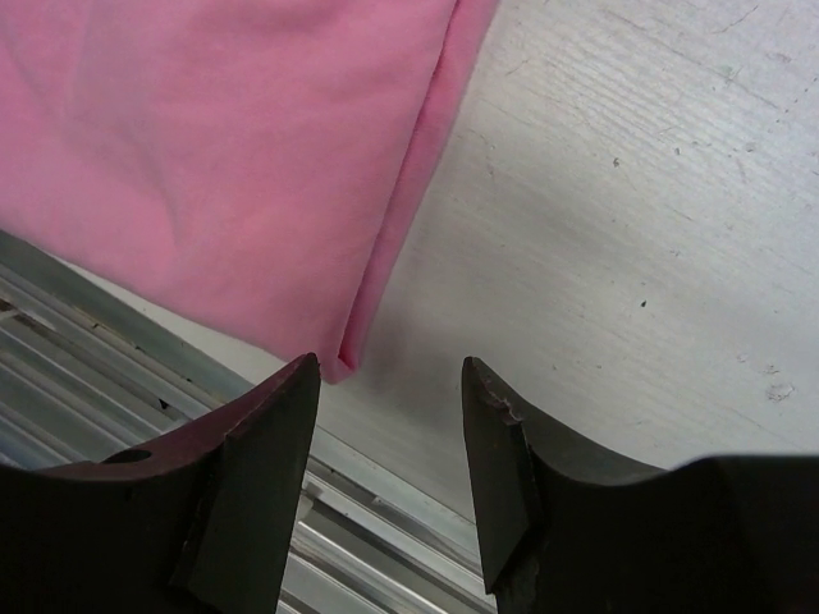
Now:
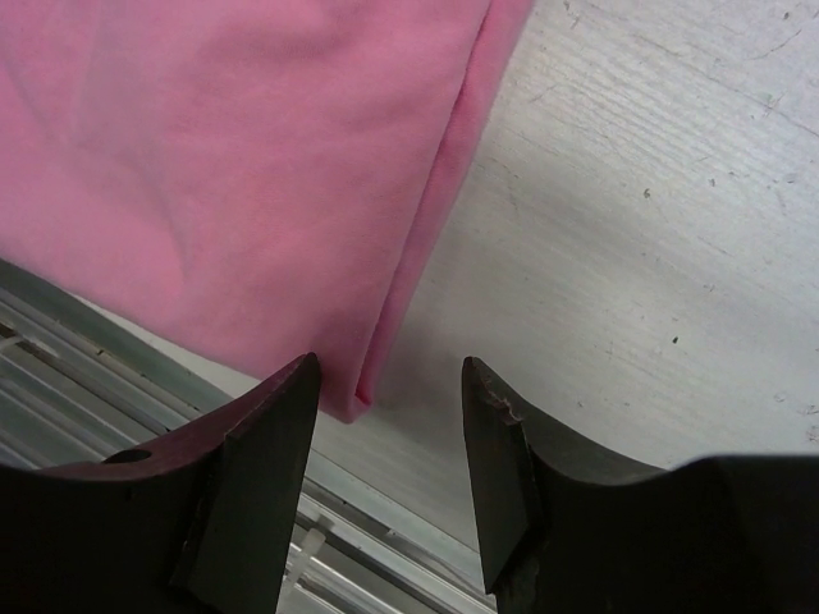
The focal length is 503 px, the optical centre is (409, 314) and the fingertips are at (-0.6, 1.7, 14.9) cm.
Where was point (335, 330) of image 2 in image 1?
[319, 293]
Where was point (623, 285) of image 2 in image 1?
[595, 251]
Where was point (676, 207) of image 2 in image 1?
[643, 176]
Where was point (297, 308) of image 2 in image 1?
[284, 272]
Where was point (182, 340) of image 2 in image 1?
[174, 306]
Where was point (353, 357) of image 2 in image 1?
[336, 319]
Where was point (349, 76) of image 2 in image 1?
[333, 47]
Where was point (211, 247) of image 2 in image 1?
[201, 214]
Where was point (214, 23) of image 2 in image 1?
out of view
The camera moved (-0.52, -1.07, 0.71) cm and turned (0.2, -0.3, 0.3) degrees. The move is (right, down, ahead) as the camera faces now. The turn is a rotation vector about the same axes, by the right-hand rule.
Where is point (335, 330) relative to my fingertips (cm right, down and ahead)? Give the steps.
In image 1: (319, 293)
Lens distortion: small
Corrected for the turn = (319, 293) rotated by (-0.2, 0.3, -0.3) degrees = (322, 295)
Disparity in y = 295 - 330 = -35 px
Pixels from centre = 295 - 314 = -19 px
Depth = (focal length · move down - pixels from centre · move ahead) / disparity = (503 · (-1.07) - (-19) · 0.71) / (-35) = (-538.21 - (-13.49)) / (-35) = -524.72 / (-35) = 15.0 cm
Right of the camera = (x - centre x) · depth / focal length = (335 - 409) · 15.0 / 503 = -2.2 cm
Down from the camera = (y - centre y) · depth / focal length = (330 - 314) · 15.0 / 503 = 0.5 cm
Offset = (right, down, depth) - fingertips = (-2.2, 0.5, 15.0) - (-0.6, 1.7, 14.9) = (-1.6, -1.2, 0.1) cm
Between the fingers? maybe
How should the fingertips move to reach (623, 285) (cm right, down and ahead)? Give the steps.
In image 1: (595, 251)
Lens distortion: small
Corrected for the turn = (595, 251) rotated by (-0.2, 0.3, -0.3) degrees = (598, 252)
Disparity in y = 252 - 285 = -33 px
Pixels from centre = 252 - 314 = -62 px
Depth = (focal length · move down - pixels from centre · move ahead) / disparity = (503 · (-1.07) - (-62) · 0.71) / (-33) = (-538.21 - (-44.02)) / (-33) = -494.19 / (-33) = 15.0 cm
Right of the camera = (x - centre x) · depth / focal length = (623 - 409) · 15.0 / 503 = 6.4 cm
Down from the camera = (y - centre y) · depth / focal length = (285 - 314) · 15.0 / 503 = -0.9 cm
Offset = (right, down, depth) - fingertips = (6.4, -0.9, 15.0) - (-0.6, 1.7, 14.9) = (7.0, -2.6, 0.1) cm
Between the fingers? no
